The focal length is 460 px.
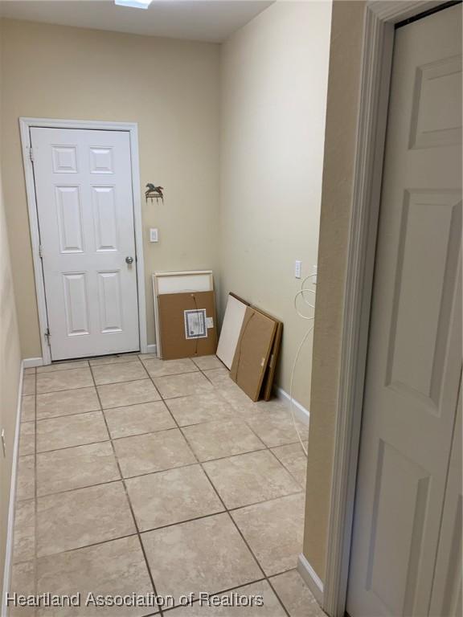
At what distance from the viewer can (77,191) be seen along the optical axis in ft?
13.0

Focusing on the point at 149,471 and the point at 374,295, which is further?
the point at 149,471

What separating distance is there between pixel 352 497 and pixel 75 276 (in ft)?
10.7

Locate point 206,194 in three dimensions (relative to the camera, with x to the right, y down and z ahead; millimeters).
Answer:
(-242, -1093, 4355)

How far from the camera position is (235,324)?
409 cm

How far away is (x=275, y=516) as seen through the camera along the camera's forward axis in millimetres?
2248

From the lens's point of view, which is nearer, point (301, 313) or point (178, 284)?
point (301, 313)

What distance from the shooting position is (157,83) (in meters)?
3.97

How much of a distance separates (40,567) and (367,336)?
1682mm

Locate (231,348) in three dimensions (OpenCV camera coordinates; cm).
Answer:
(0, 36, 409)

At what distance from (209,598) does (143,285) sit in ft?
9.72

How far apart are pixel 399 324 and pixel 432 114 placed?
22.3 inches

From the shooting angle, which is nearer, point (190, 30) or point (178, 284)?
point (190, 30)

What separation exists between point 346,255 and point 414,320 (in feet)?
0.96

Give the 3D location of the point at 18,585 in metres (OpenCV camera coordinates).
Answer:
(-0.87, 1.13, 1.86)

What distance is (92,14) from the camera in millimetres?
3357

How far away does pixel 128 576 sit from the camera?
74.8 inches

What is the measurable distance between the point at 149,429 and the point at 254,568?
1.34 meters

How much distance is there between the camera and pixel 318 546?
5.81 feet

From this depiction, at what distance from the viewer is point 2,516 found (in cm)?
189

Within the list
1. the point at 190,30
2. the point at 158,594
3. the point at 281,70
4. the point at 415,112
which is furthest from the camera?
the point at 190,30

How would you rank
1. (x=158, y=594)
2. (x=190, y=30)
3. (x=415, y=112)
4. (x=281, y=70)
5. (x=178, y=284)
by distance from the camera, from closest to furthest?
(x=415, y=112) → (x=158, y=594) → (x=281, y=70) → (x=190, y=30) → (x=178, y=284)

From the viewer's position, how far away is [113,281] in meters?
4.25
